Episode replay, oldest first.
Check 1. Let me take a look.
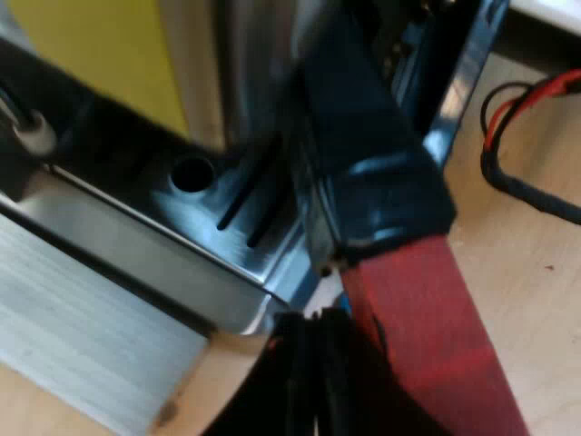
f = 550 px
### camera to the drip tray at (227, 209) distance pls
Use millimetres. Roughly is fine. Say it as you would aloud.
Two hundred forty-seven millimetres

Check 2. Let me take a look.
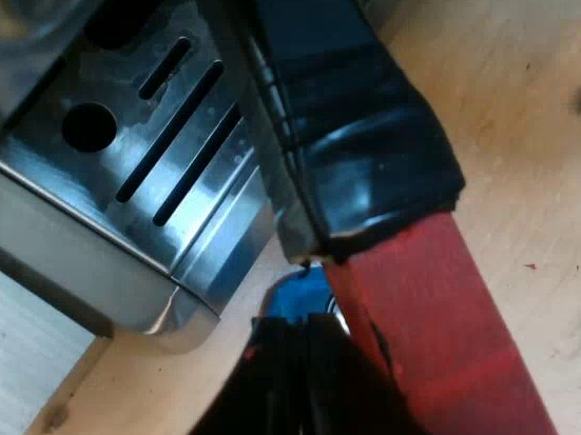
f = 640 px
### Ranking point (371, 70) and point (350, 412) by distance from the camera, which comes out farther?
Point (371, 70)

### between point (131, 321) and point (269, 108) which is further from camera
Point (131, 321)

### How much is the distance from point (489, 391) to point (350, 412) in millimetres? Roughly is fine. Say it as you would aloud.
Twenty-two millimetres

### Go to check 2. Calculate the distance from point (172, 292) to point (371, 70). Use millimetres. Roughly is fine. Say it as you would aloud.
One hundred forty-three millimetres

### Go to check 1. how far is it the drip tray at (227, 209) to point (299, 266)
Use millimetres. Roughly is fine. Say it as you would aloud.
Forty-two millimetres

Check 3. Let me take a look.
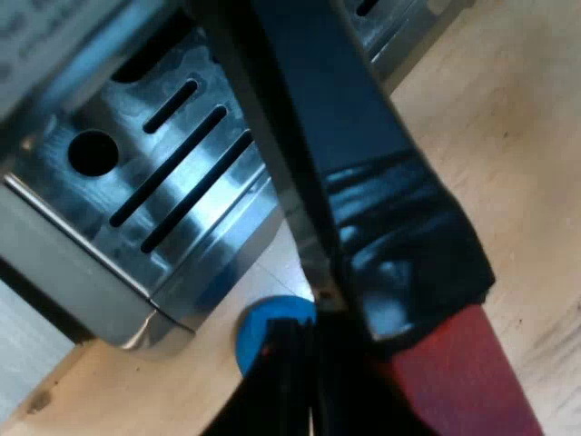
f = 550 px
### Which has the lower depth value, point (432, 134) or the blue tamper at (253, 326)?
The blue tamper at (253, 326)

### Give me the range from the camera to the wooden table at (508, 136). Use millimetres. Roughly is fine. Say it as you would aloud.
Three hundred fifteen millimetres

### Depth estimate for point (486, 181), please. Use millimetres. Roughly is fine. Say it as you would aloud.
Three hundred nine millimetres

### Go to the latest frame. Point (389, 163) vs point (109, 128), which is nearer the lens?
Point (389, 163)

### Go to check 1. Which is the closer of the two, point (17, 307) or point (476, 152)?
Point (17, 307)

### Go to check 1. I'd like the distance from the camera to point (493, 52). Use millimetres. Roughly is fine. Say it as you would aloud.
Three hundred fifty-four millimetres

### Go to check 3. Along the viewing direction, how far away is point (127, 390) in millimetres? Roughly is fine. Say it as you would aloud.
Two hundred sixty millimetres

